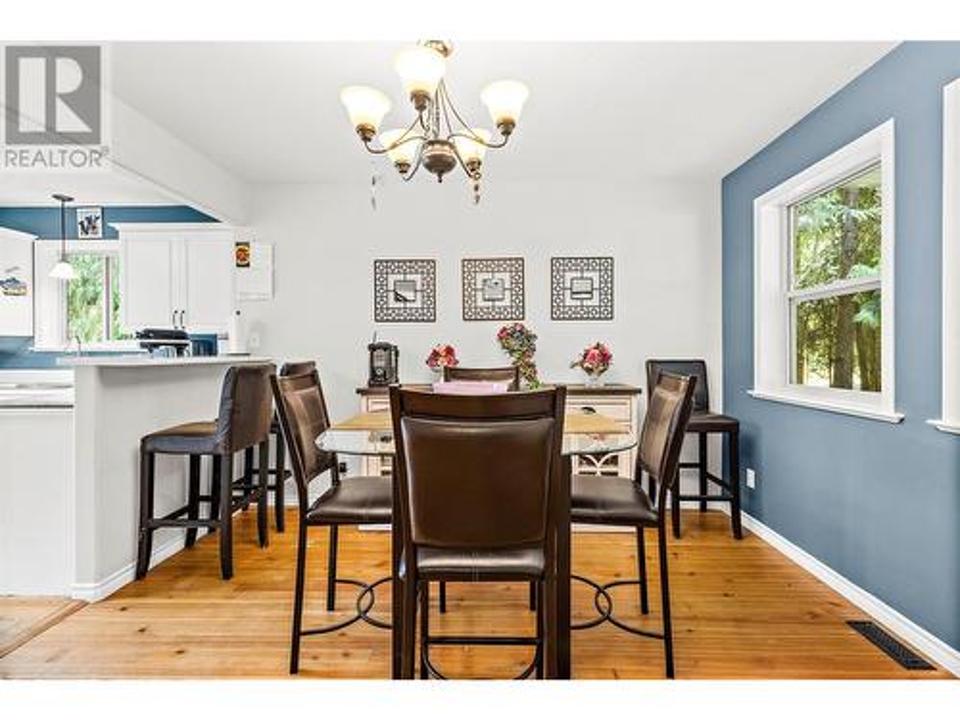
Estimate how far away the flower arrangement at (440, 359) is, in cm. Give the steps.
Edges: (425, 361), (459, 361)
True size: about 24.3 cm
Size in the image = 459 - 425 = 34 px
Focal length: about 550 px
Depth = focal length * true size / size in the image = 550 * 24.3 / 34 = 393.1 cm
